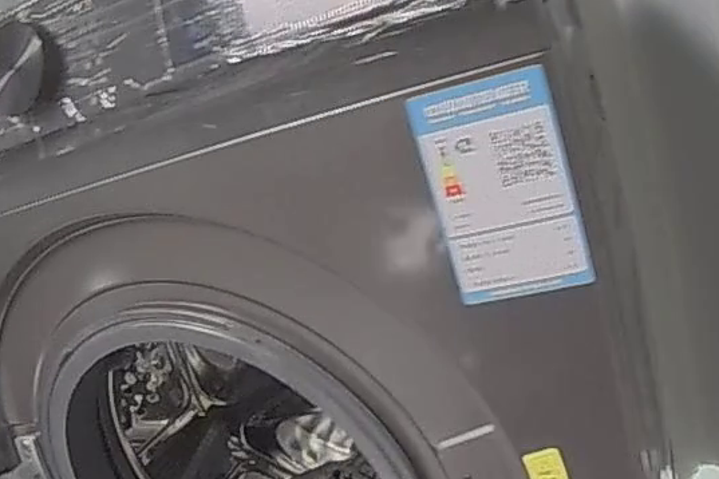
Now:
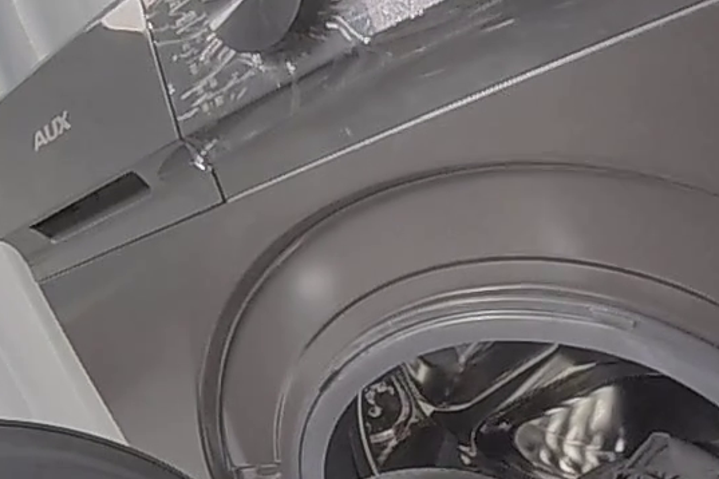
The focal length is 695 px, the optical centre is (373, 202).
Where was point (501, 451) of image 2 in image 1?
[265, 444]
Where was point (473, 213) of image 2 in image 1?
[157, 247]
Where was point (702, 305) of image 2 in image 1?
[309, 334]
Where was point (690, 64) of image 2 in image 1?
[287, 164]
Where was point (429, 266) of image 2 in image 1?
[132, 281]
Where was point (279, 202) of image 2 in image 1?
[31, 221]
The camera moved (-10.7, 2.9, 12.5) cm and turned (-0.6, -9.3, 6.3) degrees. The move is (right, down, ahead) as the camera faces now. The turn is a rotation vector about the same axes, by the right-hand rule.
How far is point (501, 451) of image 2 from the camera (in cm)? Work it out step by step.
Same point in image 1: (265, 444)
Lens distortion: too large to triangulate
Depth by eye: about 72.9 cm
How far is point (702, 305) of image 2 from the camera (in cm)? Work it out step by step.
Same point in image 1: (309, 334)
Lens distortion: too large to triangulate
Depth by eye: about 28.6 cm
